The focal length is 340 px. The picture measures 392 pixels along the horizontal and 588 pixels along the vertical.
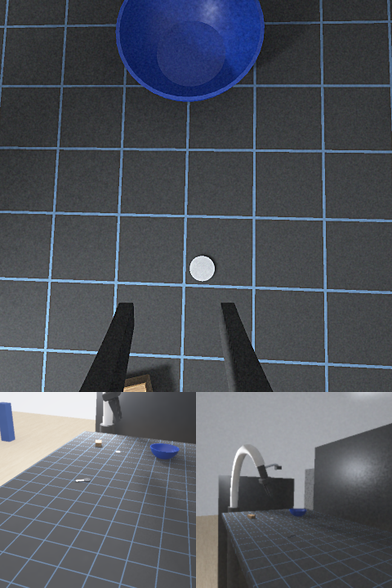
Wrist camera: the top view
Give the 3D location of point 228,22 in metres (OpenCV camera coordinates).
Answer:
(0.028, -0.150, 0.294)

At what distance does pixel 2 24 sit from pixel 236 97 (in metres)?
0.23

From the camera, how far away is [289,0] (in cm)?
30.7

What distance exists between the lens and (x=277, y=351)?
10.94 inches

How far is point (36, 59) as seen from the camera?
1.012 feet

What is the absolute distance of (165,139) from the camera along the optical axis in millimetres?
298

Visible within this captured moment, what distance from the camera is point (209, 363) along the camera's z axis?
0.28m

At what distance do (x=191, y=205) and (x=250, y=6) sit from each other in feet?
0.55

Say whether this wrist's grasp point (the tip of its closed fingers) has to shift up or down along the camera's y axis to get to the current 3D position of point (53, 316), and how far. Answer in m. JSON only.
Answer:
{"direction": "down", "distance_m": 0.049}

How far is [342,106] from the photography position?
0.30m

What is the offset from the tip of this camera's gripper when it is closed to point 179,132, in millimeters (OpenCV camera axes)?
(-6, -110, 144)

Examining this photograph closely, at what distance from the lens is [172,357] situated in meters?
0.28

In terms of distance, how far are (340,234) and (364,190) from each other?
42 mm

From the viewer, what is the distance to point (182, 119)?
0.30m

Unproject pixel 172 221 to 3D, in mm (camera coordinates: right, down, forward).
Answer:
(-20, 21, 291)

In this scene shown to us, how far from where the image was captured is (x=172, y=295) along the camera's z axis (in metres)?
0.28

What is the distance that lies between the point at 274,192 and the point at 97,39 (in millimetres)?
212

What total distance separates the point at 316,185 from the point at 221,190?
0.264 ft

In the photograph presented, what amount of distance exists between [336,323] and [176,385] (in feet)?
0.46

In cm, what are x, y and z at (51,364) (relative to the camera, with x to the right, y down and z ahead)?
(-12.2, 14.2, 28.1)
